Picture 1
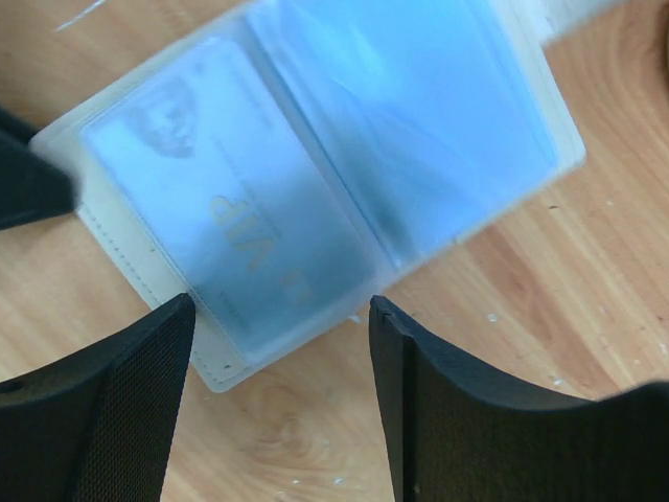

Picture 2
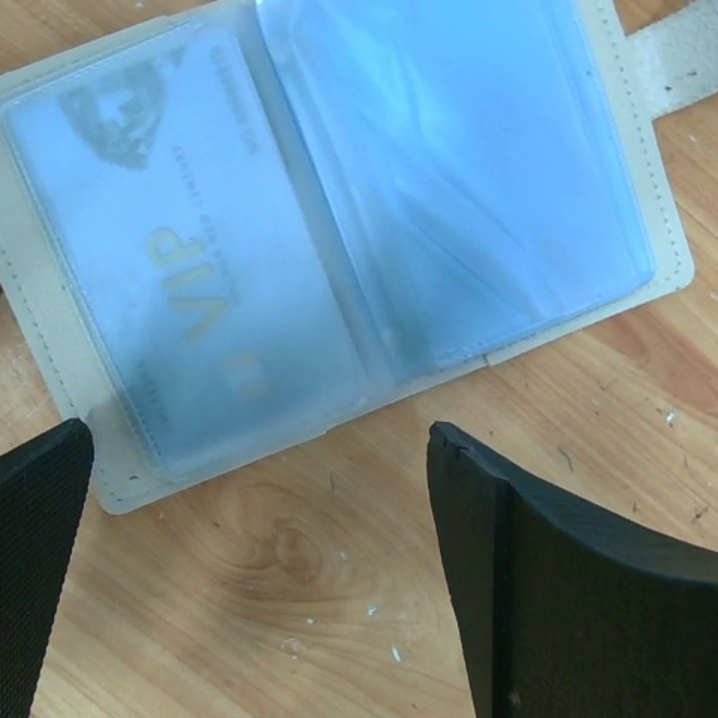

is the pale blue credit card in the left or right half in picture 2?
left
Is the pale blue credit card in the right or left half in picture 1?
left
